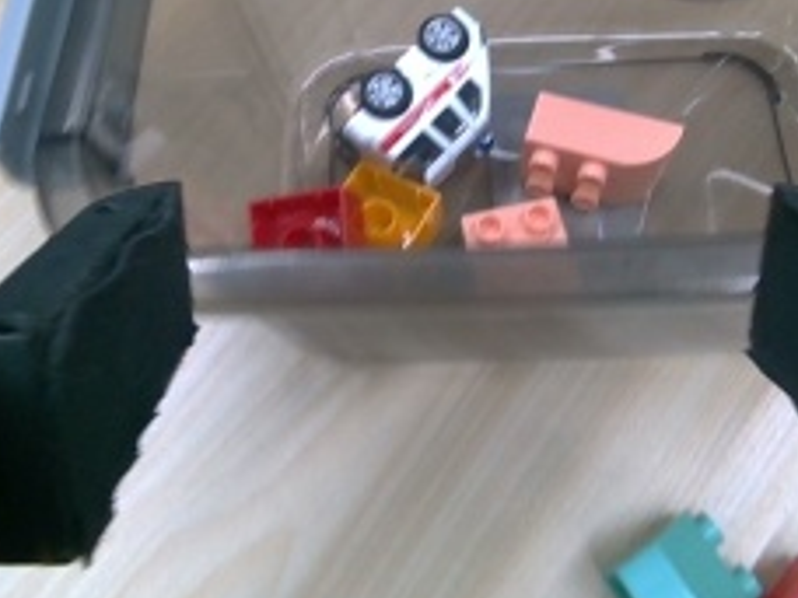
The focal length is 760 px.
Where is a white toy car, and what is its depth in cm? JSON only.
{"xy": [407, 120], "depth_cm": 24.7}
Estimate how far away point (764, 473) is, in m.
0.23
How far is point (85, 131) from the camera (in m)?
0.15
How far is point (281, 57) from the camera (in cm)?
29.0
